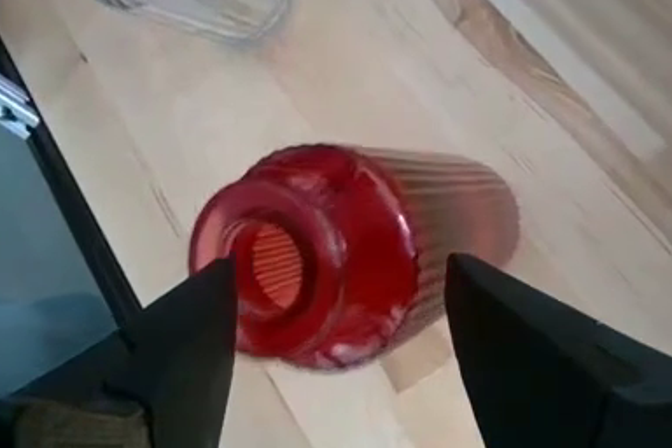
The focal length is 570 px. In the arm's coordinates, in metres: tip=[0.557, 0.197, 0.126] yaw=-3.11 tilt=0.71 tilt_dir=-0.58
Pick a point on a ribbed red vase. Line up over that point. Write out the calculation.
Ribbed red vase: at (338, 224)
Spot straight below the gripper: (343, 278)
Error right in the image ~ 0.001 m
Error up in the image ~ 0.011 m
Image right, in the arm's axes = (cos(yaw), sin(yaw)) = (cos(-3.11), sin(-3.11)) = (-1.000, -0.032)
Image up, in the arm's axes = (-sin(yaw), cos(yaw)) = (0.032, -1.000)
Move = error right * image right + error up * image up = 0.001 * (-1.000, -0.032) + 0.011 * (0.032, -1.000) = (-0.001, -0.011) m
New position = tip + move = (0.557, 0.197) + (-0.001, -0.011) = (0.556, 0.186) m
Distance to move = sqrt((-0.001)**2 + (-0.011)**2) = 0.011 m
Lined up already (within 0.02 m)? 0.011 < 0.02, so yes
